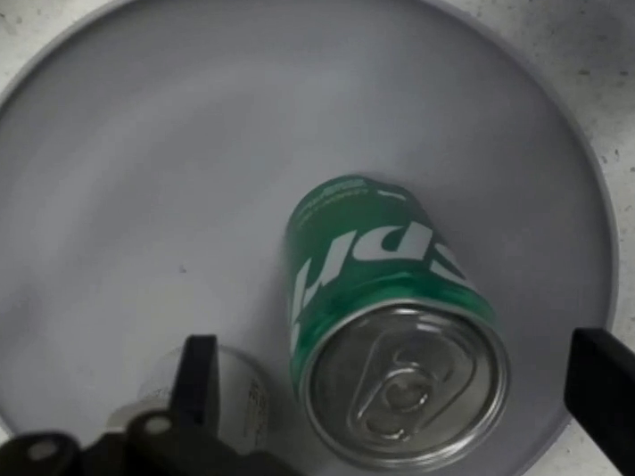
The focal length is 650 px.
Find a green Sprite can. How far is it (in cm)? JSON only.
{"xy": [397, 364], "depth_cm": 16.1}
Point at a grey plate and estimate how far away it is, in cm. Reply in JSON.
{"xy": [247, 85], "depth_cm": 23.3}
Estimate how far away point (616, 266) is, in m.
0.252
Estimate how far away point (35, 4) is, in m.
0.227
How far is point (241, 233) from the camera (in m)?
0.257
